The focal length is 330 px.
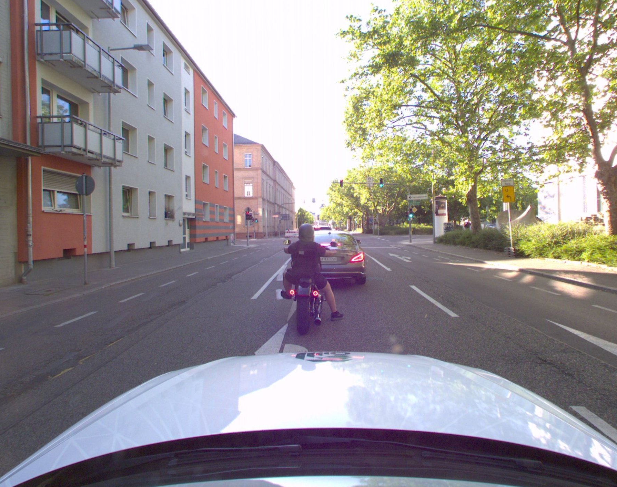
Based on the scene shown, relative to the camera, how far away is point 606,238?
34.8 feet

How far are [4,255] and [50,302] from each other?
9.61ft

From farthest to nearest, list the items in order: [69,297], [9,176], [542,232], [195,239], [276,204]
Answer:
[276,204], [195,239], [542,232], [9,176], [69,297]

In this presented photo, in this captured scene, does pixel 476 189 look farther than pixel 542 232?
Yes

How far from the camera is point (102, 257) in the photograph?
13458 mm

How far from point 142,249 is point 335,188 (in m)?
61.6

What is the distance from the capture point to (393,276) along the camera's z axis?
33.6 ft

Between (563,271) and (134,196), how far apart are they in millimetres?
17017

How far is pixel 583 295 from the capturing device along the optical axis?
7.19 meters

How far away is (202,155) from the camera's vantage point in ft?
77.7

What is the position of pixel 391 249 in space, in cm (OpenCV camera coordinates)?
(547, 39, 2191)

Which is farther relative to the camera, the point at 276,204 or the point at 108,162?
the point at 276,204

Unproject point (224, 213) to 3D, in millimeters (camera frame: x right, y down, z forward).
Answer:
(-7223, -2627, 29162)

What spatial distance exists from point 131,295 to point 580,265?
44.1 feet

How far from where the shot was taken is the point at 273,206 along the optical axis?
197 feet

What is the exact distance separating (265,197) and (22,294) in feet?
144

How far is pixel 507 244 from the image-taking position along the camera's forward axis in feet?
50.6

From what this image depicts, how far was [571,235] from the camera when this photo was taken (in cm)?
1248

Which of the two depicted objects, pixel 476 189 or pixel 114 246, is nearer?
pixel 114 246

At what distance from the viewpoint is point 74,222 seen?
460 inches

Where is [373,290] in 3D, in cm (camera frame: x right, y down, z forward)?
(155, 108, 796)

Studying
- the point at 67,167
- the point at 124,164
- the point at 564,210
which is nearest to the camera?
the point at 67,167

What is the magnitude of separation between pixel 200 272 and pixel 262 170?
128 ft
